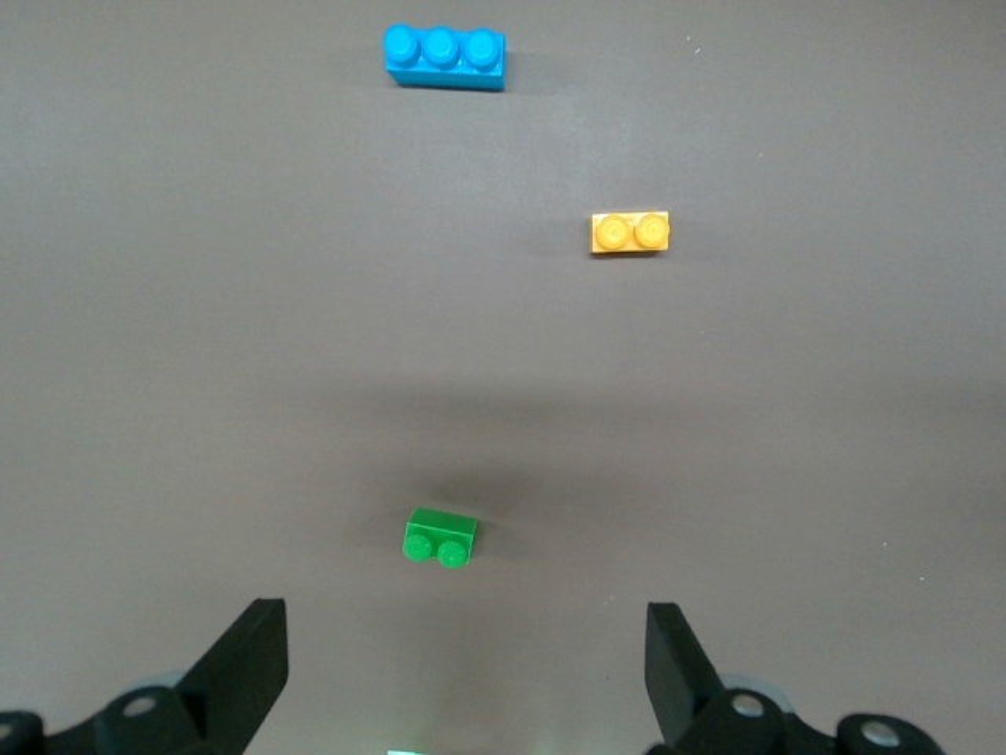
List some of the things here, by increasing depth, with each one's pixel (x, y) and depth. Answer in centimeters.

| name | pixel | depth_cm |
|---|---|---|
| blue toy brick | [444, 57] | 46.7 |
| yellow toy brick | [632, 232] | 49.2 |
| green toy brick | [445, 537] | 55.9 |

